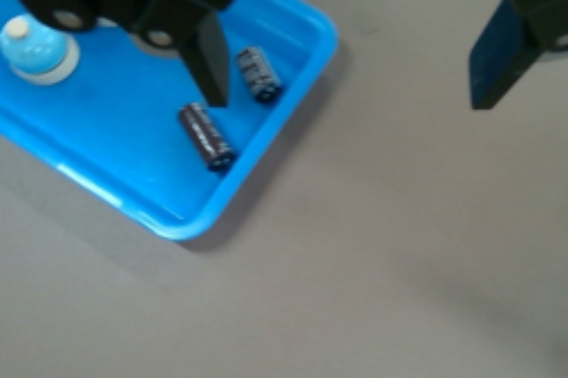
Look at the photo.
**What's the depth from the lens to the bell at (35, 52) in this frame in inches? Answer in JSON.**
{"answer_in": 15.3}

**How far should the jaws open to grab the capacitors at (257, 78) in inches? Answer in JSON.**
{"answer_in": 1.1}

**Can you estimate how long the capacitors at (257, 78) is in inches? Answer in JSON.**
{"answer_in": 2.1}

